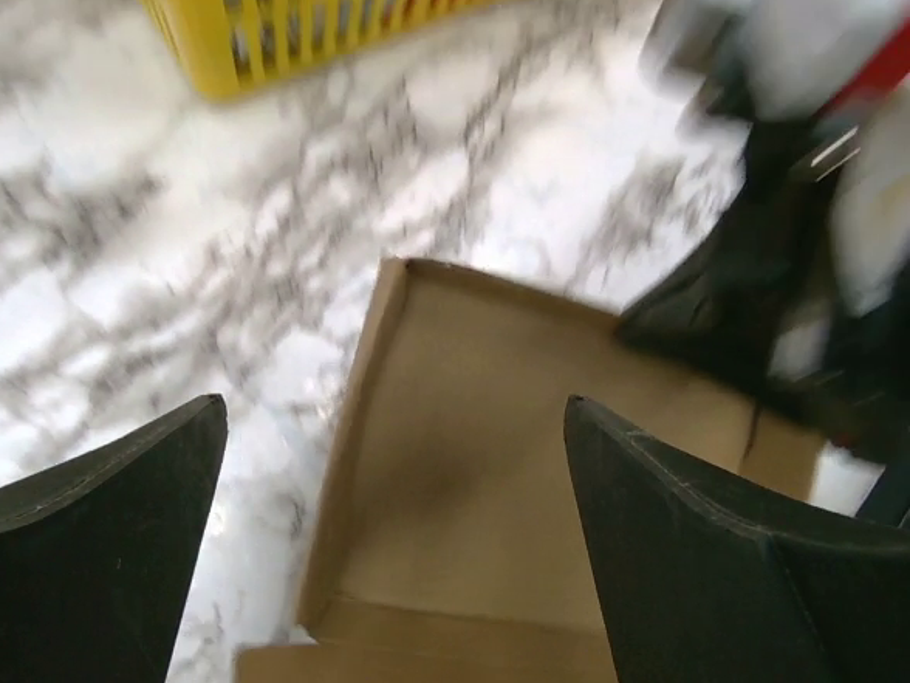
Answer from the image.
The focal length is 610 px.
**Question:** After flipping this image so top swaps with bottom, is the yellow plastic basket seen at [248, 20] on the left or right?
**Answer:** left

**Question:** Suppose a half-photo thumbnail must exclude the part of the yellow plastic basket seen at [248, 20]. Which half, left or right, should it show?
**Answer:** right

